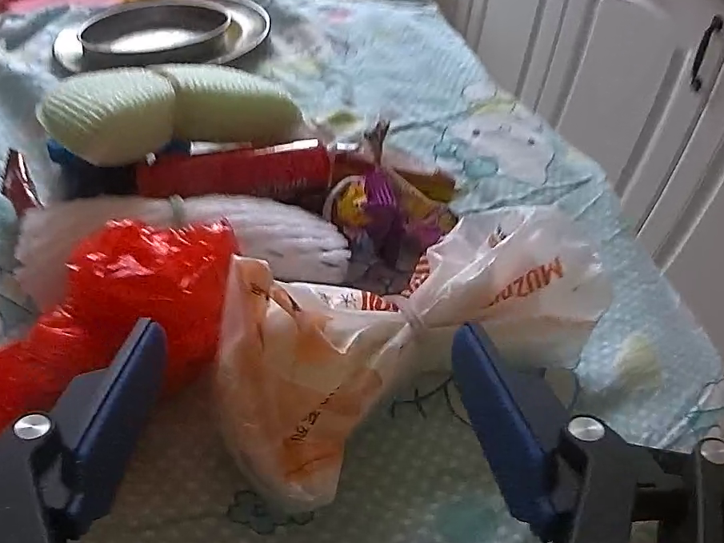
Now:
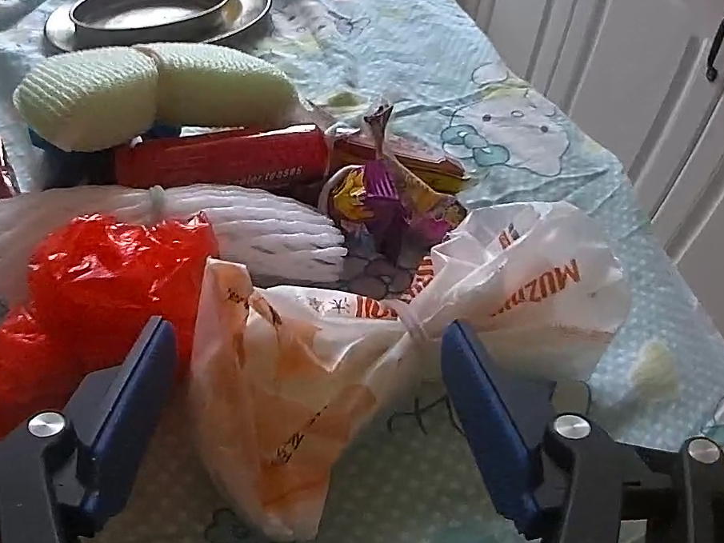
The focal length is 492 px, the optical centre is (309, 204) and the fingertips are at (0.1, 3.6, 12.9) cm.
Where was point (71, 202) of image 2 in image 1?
[97, 211]
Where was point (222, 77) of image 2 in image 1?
[233, 97]
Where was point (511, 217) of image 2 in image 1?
[499, 221]
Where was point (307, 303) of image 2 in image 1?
[319, 297]
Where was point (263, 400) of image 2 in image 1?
[281, 383]
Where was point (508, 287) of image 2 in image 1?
[497, 282]
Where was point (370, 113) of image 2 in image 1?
[368, 129]
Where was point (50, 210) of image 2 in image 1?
[79, 218]
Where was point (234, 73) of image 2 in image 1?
[243, 93]
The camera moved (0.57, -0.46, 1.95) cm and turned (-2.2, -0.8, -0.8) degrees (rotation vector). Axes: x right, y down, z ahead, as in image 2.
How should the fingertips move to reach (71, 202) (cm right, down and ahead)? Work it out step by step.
Match in image 1: (97, 211)
Lens distortion: too large to triangulate
Depth ≈ 16.1 cm
Right of the camera ≈ -8.5 cm
Down from the camera ≈ -0.1 cm
From the fingertips = (right, down, depth) - fingertips = (-8.5, -0.1, 16.1) - (0.1, 3.6, 12.9) = (-8.6, -3.7, 3.2) cm
If I closed now, would that point be between the fingertips? no
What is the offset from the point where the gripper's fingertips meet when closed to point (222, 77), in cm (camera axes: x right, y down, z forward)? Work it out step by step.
Match in image 1: (233, 97)
Lens distortion: too large to triangulate
Depth ≈ 21.0 cm
Right of the camera ≈ -3.9 cm
Down from the camera ≈ -5.6 cm
From the fingertips = (right, down, depth) - fingertips = (-3.9, -5.6, 21.0) - (0.1, 3.6, 12.9) = (-4.0, -9.2, 8.1) cm
If I closed now, would that point be between the fingertips? no
